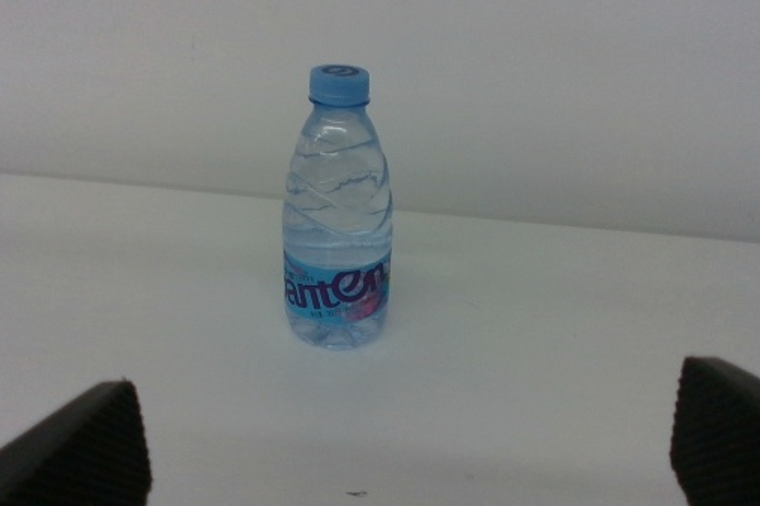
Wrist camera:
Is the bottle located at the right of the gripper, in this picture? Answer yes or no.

No.

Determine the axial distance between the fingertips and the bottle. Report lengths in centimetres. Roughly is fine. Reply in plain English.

Close to 24 centimeters.

